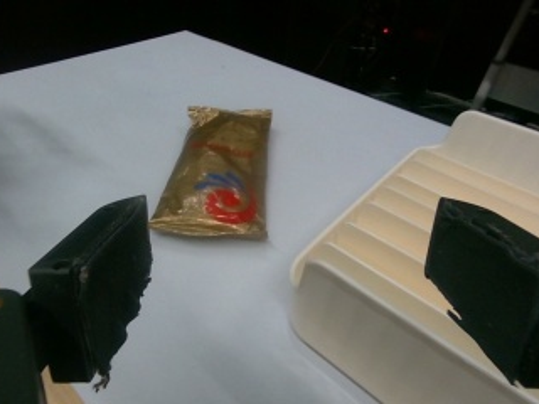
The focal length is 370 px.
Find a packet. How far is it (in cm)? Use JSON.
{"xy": [211, 204], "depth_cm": 30.4}
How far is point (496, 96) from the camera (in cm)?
151.7
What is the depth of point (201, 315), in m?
0.250
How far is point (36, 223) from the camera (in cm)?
30.8
